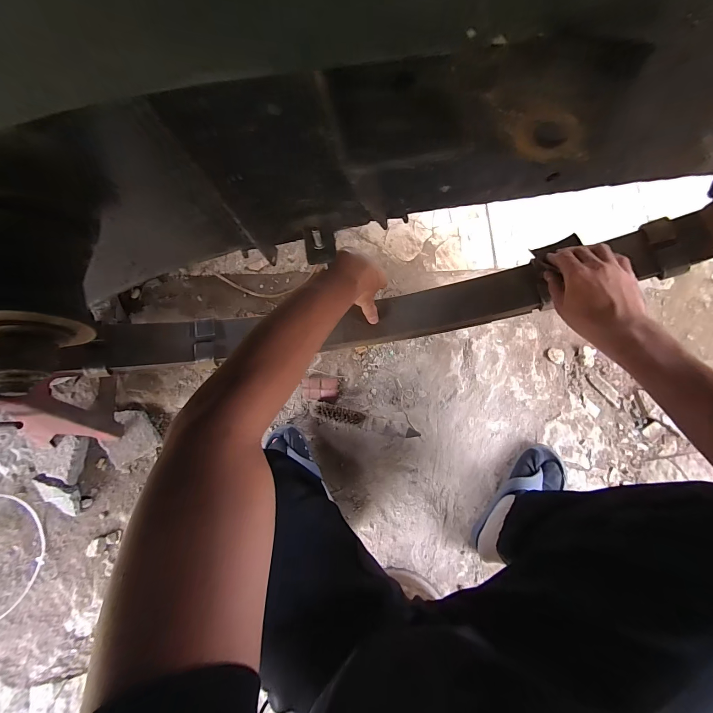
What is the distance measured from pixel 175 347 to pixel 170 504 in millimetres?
324

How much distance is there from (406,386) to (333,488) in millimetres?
272

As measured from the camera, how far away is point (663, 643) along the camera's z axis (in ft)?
0.916

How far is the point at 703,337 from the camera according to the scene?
0.738 metres

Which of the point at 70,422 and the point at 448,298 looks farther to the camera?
the point at 70,422

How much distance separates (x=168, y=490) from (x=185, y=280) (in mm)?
705

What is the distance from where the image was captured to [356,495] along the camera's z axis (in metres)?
0.661

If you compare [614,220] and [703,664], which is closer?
[703,664]

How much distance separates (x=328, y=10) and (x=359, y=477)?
87.8 centimetres

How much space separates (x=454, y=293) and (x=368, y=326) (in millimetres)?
143

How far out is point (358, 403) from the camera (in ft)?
2.302

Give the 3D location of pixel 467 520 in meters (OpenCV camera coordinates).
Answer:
(0.232, 0.343, 0.653)

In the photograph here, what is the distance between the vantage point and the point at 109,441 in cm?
67.4

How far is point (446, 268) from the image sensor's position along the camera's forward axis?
785mm

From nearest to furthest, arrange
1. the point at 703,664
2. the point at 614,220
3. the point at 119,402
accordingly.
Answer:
1. the point at 703,664
2. the point at 119,402
3. the point at 614,220

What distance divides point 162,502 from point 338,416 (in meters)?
0.474

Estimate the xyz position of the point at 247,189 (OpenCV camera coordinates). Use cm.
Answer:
(-5.6, -8.5, 16.0)

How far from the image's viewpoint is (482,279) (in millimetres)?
478

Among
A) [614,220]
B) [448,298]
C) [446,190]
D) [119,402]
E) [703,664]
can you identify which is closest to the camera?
[446,190]

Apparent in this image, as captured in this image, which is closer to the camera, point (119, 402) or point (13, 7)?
point (13, 7)

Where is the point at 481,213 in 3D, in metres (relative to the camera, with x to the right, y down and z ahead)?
(0.328, -0.376, 0.823)

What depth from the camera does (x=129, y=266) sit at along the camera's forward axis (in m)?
0.207

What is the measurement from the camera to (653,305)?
0.763 meters
